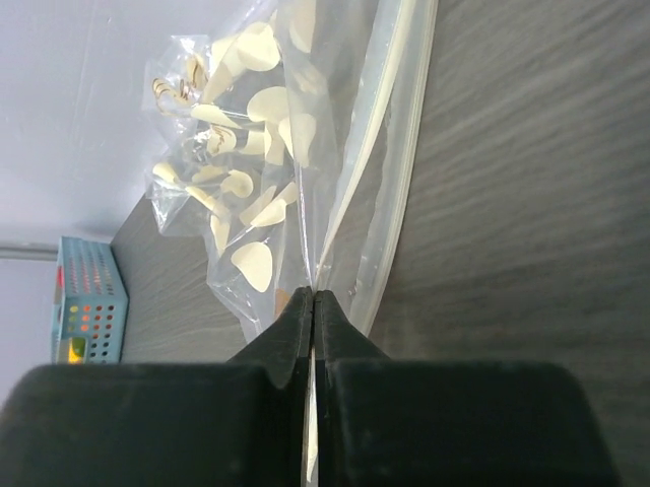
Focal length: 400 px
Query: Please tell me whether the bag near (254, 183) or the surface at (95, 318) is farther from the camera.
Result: The surface at (95, 318), it's more distant.
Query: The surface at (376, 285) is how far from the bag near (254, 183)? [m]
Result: Approximately 0.11 m.
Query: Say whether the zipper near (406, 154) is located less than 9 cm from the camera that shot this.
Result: No
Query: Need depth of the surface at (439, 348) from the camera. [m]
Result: Somewhere near 0.13 m.
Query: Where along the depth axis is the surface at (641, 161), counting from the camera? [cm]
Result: It's roughly 9 cm from the lens.
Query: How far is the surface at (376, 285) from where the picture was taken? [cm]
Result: Depth: 15 cm.
